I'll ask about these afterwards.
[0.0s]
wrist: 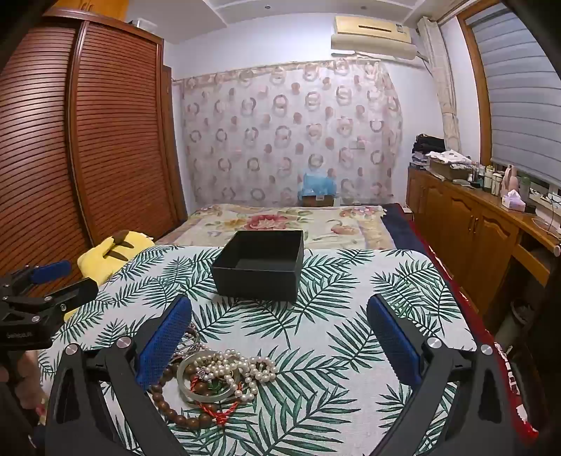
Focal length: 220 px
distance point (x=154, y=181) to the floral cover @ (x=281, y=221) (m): 0.86
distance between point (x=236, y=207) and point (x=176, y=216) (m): 0.45
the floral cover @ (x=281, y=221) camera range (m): 1.35
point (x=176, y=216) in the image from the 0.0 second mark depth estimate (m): 1.43
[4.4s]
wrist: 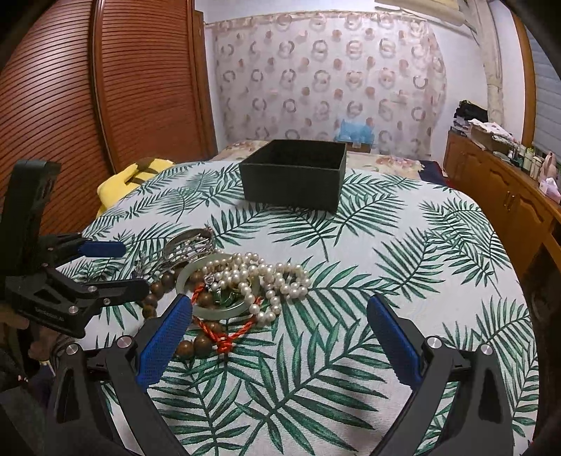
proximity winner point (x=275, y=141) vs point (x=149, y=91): point (x=275, y=141)
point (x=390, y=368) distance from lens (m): 0.11
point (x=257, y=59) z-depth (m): 1.61
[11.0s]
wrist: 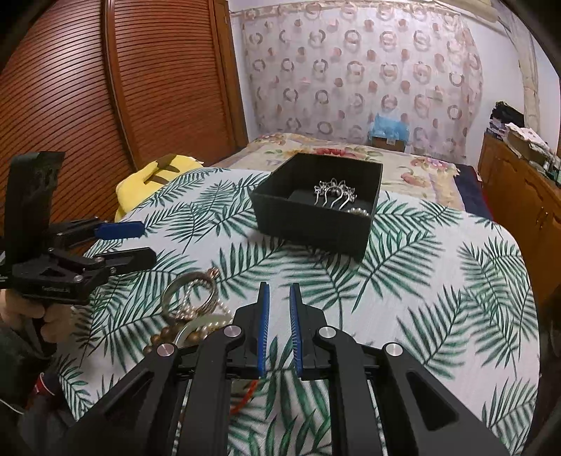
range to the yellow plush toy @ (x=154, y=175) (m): 0.65
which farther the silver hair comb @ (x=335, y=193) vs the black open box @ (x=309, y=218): silver hair comb
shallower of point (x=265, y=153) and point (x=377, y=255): point (x=377, y=255)
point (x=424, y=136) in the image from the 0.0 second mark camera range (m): 1.58
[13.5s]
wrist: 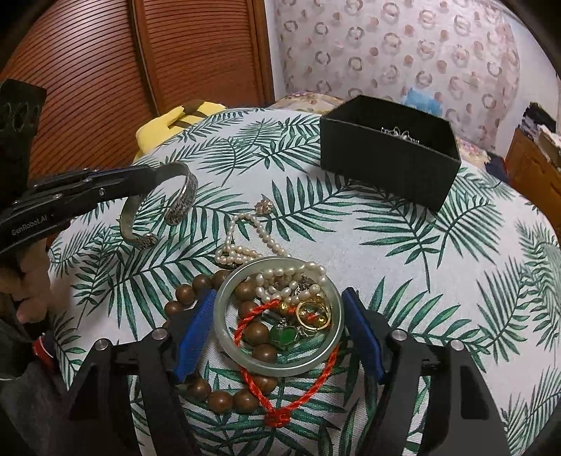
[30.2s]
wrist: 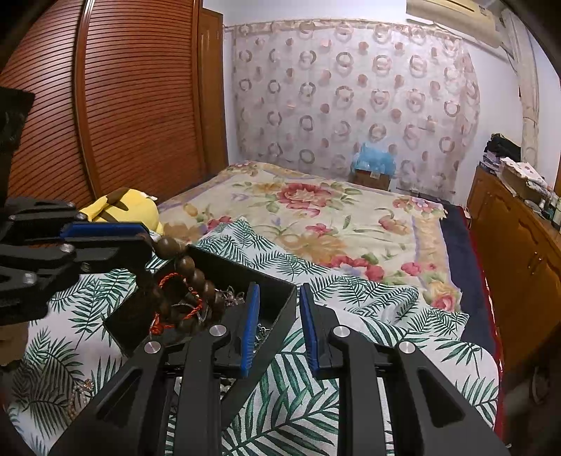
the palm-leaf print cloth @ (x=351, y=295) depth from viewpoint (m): 0.54
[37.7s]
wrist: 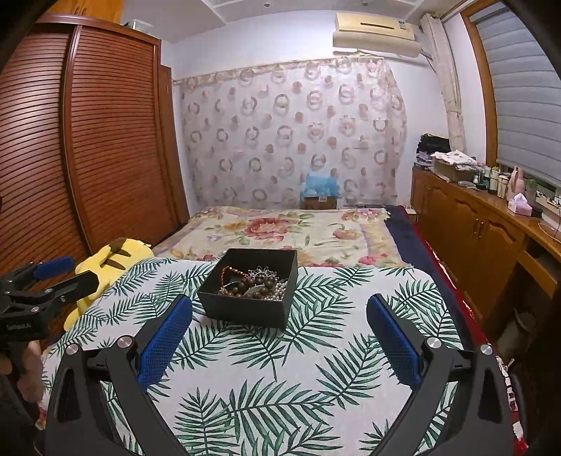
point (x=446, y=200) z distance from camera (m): 1.29
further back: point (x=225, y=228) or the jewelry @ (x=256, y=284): point (x=225, y=228)
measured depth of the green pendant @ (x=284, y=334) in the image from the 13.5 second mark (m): 0.11
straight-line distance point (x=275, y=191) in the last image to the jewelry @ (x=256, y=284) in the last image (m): 1.94
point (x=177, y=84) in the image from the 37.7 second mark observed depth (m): 1.78
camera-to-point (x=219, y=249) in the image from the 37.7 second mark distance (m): 1.10
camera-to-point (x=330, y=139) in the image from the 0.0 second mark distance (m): 1.95
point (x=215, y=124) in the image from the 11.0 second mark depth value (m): 1.15
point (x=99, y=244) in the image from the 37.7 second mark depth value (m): 0.76
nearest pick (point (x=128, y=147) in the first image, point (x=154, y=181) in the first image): point (x=128, y=147) in the first image
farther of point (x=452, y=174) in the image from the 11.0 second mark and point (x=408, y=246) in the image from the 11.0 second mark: point (x=452, y=174) in the image from the 11.0 second mark
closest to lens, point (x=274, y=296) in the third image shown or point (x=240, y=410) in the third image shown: point (x=240, y=410) in the third image shown
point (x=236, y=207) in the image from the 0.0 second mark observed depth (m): 1.57
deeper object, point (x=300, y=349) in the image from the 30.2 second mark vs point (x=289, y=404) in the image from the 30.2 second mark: point (x=300, y=349) in the image from the 30.2 second mark
